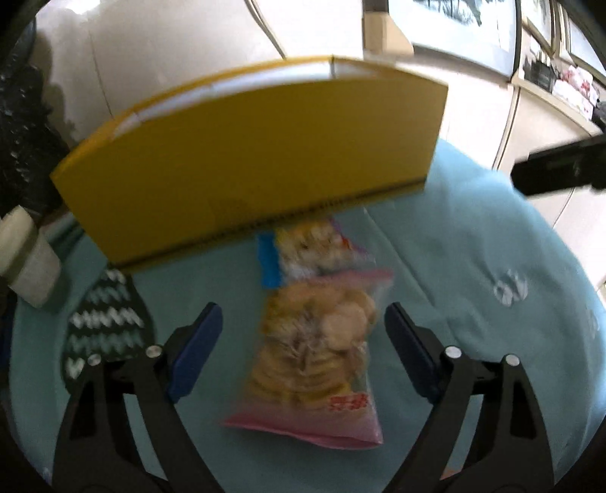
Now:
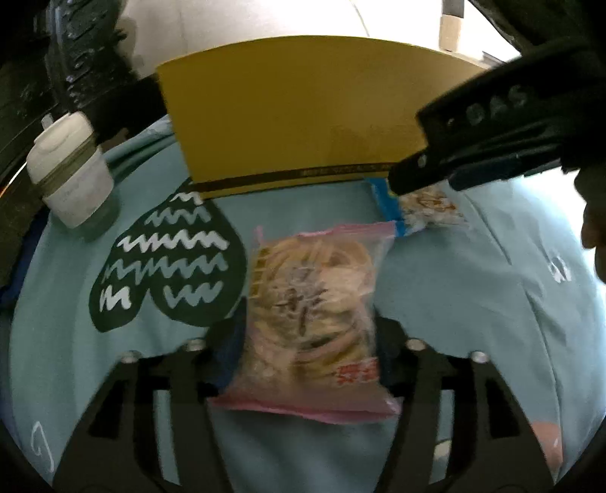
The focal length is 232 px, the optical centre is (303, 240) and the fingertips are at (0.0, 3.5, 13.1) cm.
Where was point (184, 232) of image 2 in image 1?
[112, 309]
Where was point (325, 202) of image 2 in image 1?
[218, 266]
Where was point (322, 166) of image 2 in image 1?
[214, 231]
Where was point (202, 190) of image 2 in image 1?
[121, 267]
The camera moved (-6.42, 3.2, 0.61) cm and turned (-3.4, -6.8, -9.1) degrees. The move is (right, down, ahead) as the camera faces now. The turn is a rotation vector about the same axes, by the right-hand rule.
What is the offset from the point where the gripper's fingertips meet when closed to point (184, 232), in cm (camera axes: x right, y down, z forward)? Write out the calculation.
Same point in image 1: (112, 309)
Lens distortion: too large to triangulate
Depth: about 16.2 cm
Right of the camera: about -9.2 cm
Down from the camera: about -0.6 cm
From the fingertips = (right, down, depth) - fingertips = (-9.2, -0.6, 16.2) - (0.0, 3.5, 13.1) = (-9.2, -4.1, 3.1) cm
Between the fingers? no
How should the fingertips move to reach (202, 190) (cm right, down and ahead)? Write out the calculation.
Same point in image 1: (121, 267)
Lens distortion: too large to triangulate
Depth: about 17.8 cm
Right of the camera: about -8.4 cm
Down from the camera: about -4.2 cm
From the fingertips = (right, down, depth) - fingertips = (-8.4, -4.2, 17.8) - (0.0, 3.5, 13.1) = (-8.4, -7.7, 4.7) cm
Between the fingers? no
